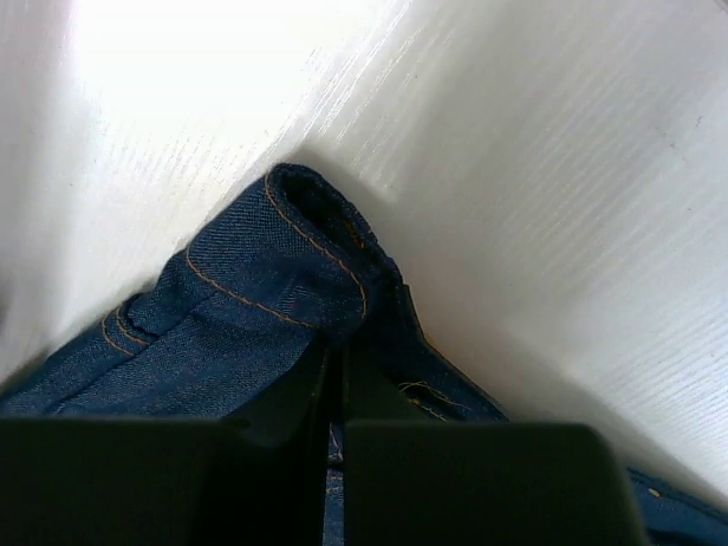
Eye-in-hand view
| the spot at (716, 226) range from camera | 4.8 inches. |
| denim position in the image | (278, 277) |
